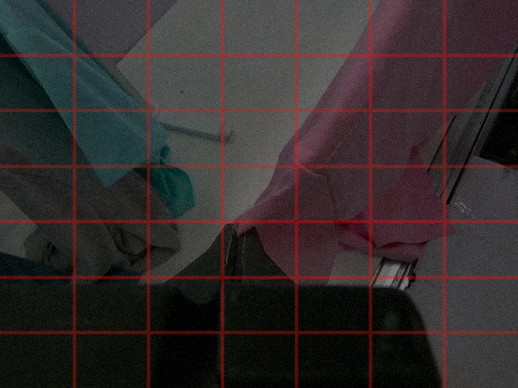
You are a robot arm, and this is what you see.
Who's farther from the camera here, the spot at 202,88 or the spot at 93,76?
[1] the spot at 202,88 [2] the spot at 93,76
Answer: 1
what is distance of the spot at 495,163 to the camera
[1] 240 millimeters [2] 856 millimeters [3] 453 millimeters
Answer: 3
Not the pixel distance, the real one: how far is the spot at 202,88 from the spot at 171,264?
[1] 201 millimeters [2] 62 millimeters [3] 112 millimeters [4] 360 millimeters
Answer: 4
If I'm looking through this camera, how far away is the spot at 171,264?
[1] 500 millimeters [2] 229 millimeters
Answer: 1
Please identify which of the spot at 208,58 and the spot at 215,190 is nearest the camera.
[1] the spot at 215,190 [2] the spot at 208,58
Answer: 1
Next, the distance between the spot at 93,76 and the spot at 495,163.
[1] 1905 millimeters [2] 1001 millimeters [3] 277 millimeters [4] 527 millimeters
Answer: 4
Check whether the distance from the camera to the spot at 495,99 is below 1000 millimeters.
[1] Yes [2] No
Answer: 1
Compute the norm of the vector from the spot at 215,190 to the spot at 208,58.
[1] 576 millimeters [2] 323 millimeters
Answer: 2
